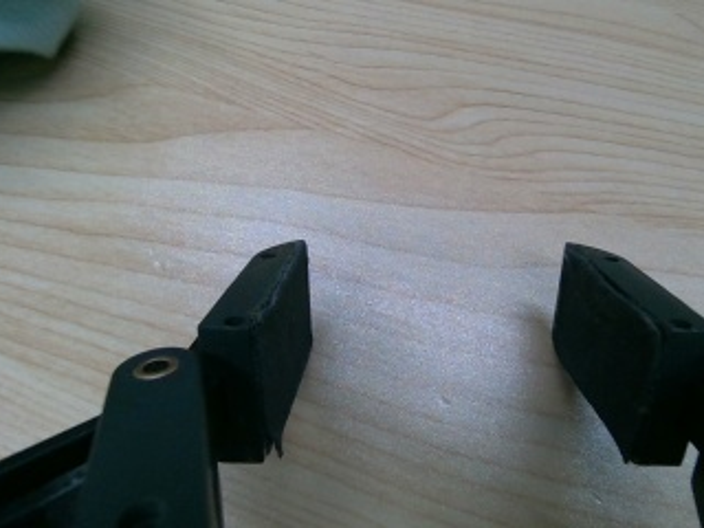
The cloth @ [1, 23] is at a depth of 14.4cm.
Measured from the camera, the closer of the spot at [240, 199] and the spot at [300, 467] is the spot at [300, 467].
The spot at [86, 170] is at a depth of 13.7cm.
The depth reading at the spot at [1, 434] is 10.3cm.
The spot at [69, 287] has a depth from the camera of 11.9cm.
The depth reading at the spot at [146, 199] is 13.1cm.
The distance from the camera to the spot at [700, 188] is 12.1cm.
